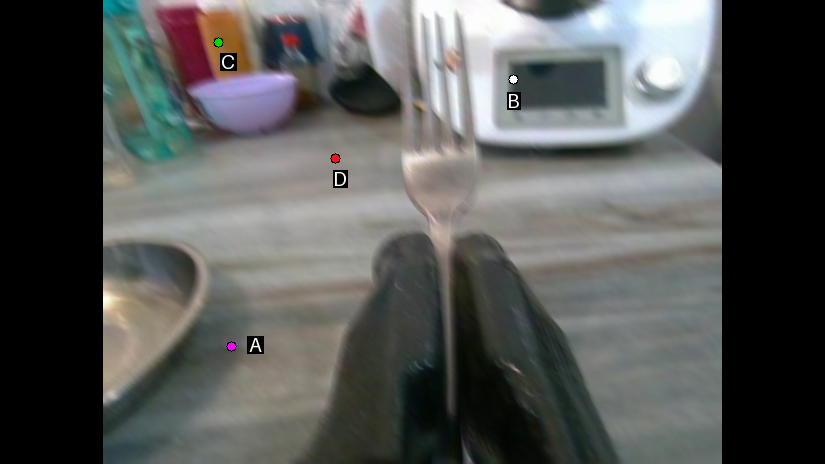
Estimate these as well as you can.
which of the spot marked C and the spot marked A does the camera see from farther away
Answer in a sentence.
In terms of distance to the camera, between the spot marked C and the spot marked A the larger belongs to the spot marked C.
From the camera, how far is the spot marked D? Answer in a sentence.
Looking through the camera, the spot marked D is about 42.8 cm away.
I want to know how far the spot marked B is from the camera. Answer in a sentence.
The spot marked B lies at roughly 37.9 cm from the camera.
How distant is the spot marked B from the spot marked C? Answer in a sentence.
The direct distance between the spot marked C and the spot marked B works out to 43.8 cm.
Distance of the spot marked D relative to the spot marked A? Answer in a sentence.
As the crow flies, the spot marked A to the spot marked D is 26.7 cm.
